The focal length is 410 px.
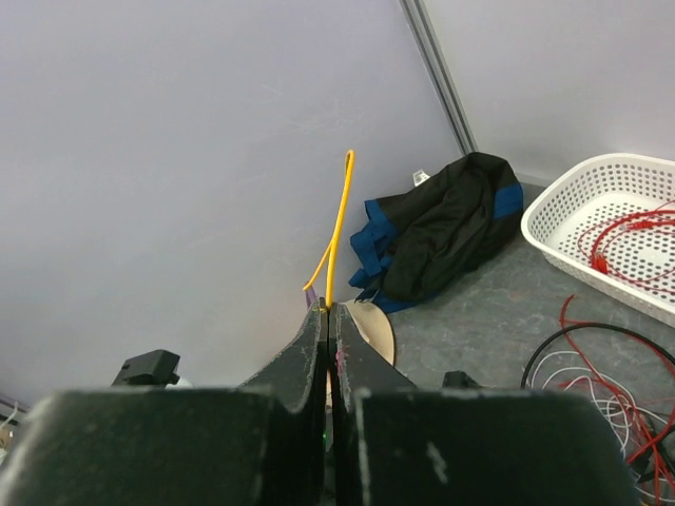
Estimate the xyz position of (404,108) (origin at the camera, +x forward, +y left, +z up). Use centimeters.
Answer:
(88.9, -14.9, 31.6)

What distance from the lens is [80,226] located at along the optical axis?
645mm

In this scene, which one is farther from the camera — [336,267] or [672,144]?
[336,267]

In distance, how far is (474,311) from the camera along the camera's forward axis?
76.5 cm

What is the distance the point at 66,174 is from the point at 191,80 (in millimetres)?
238

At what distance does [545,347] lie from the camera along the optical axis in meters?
0.653

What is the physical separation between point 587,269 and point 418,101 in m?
0.501

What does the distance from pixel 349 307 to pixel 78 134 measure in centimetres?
57.4

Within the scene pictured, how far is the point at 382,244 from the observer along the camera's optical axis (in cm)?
88.3

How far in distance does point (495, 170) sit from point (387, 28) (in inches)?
13.71

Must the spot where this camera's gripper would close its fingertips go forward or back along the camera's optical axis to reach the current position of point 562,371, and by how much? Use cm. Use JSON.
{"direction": "forward", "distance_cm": 46.8}

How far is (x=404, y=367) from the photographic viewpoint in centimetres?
76.5

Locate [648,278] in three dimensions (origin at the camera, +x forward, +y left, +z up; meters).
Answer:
(0.636, -0.487, -0.039)

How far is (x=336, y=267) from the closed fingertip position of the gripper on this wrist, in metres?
0.781

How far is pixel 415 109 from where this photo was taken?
0.905 metres

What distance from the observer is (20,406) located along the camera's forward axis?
2.260 feet

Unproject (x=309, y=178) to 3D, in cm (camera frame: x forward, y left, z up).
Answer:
(82.7, 5.2, 15.1)

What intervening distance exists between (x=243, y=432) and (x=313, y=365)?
0.058m

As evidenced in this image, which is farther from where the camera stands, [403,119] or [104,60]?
[403,119]

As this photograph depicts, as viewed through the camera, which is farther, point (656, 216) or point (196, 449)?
point (656, 216)

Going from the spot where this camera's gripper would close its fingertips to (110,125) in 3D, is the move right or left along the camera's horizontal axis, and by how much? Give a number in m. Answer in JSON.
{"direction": "left", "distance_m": 0.340}

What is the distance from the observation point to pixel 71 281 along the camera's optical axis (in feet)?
2.182

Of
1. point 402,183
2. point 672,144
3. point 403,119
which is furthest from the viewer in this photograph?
point 402,183

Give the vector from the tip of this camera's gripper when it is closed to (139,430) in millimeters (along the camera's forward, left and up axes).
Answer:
(-117, 13, 7)

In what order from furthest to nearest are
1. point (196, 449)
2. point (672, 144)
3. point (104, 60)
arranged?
point (672, 144) > point (104, 60) > point (196, 449)

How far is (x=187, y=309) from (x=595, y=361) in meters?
0.693

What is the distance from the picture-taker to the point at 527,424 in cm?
3.2
